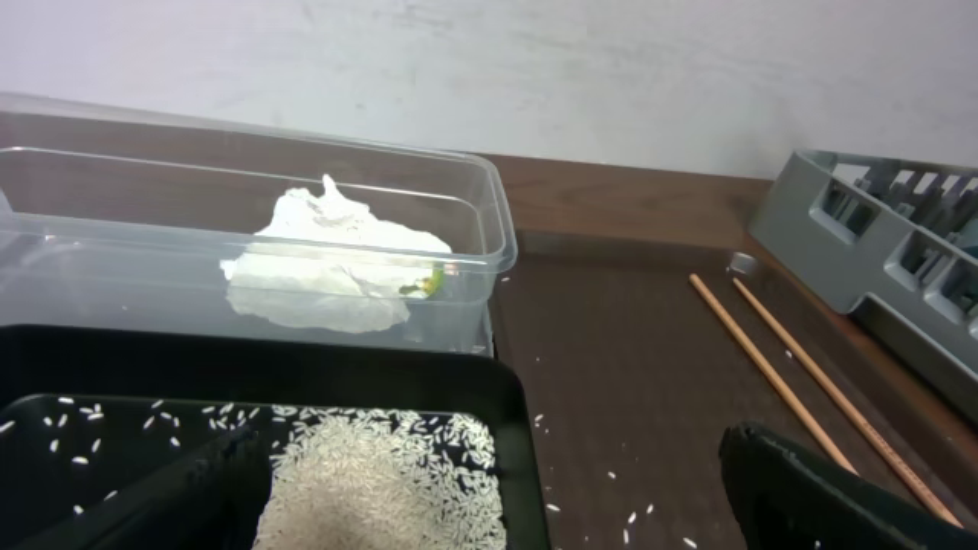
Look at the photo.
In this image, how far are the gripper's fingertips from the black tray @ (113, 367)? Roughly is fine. Distance is 25 centimeters.
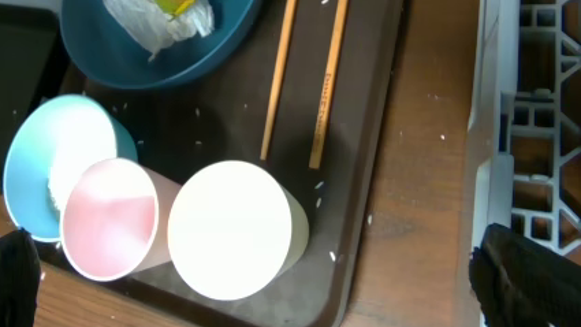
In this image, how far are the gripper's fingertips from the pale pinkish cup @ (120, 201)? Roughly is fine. Distance is 22 centimeters.
